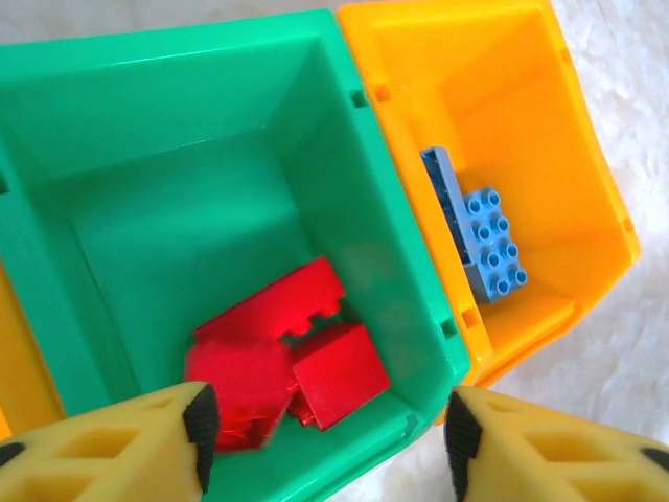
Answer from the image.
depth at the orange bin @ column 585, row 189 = 20.6 cm
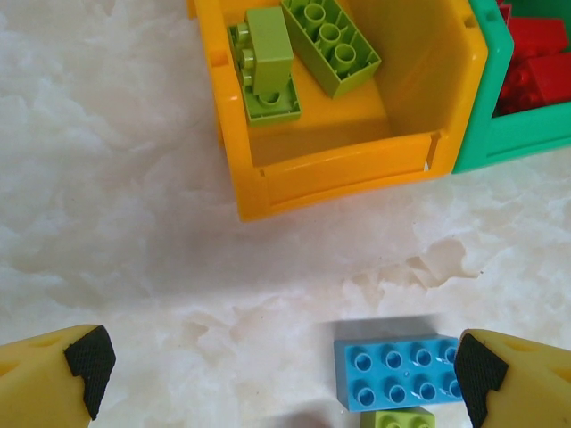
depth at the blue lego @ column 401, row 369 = 17.8 cm
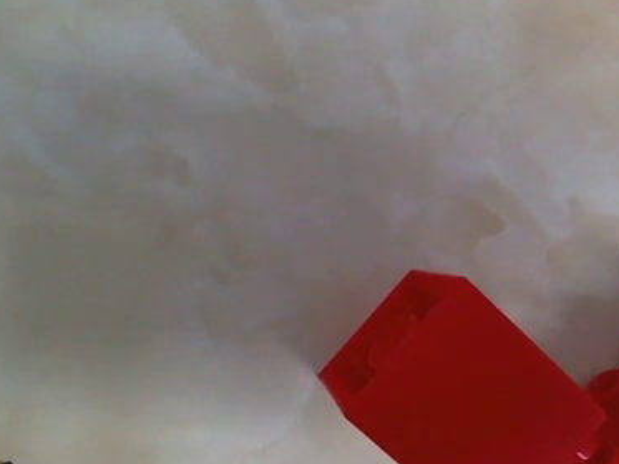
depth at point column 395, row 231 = 14.2 cm
